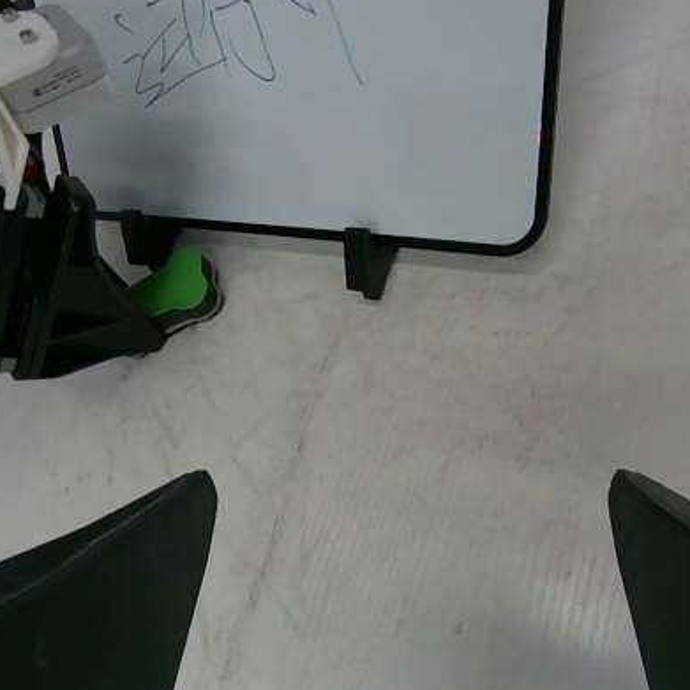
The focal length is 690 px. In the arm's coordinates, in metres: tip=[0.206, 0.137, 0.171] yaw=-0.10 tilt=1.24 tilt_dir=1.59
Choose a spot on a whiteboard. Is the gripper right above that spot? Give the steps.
Whiteboard: at (383, 106)
Going straight down, the gripper lands at: (534, 571)
Error right in the picture ≈ -0.044 m
Error up in the picture ≈ 0.202 m
Picture right, in the arm's axes = (cos(yaw), sin(yaw)) = (cos(-0.10), sin(-0.10)) = (0.995, -0.100)
Picture up, in the arm's axes = (-sin(yaw), cos(yaw)) = (0.100, 0.995)
Move = error right * picture right + error up * picture up = -0.044 * (0.995, -0.100) + 0.202 * (0.100, 0.995) = (-0.024, 0.205) m
New position = tip + move = (0.206, 0.137) + (-0.024, 0.205) = (0.182, 0.342) m
Length of the move = sqrt((-0.024)^2 + 0.205^2) = 0.206 m
Lined up (within 0.02 m)? 0.206 >= 0.02, so no
